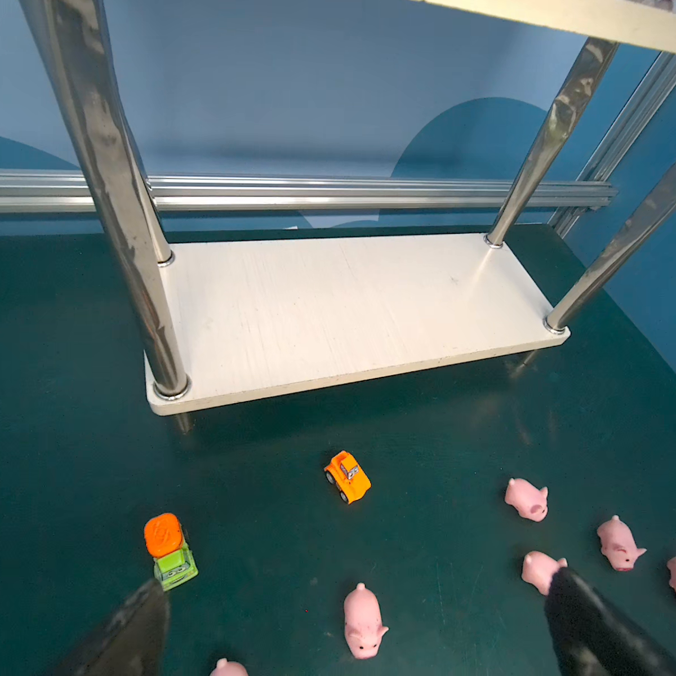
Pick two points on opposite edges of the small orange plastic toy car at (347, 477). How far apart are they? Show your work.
Real span ≈ 4.4 cm
Edge pixels: (333, 458), (361, 496)
Span in pixels = √((361 - 333)² + (496 - 458)²) = 47 px
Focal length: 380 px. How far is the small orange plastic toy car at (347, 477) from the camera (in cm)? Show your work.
Distance = focal length × real span / span in pixels = 380 × 4.4 / 47 = 35.6 cm
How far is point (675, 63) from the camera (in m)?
0.576
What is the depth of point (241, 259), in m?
0.428
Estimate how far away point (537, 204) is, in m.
0.652
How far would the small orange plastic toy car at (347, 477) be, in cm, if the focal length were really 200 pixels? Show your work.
Distance = focal length × real span / span in pixels = 200 × 4.4 / 47 = 18.7 cm
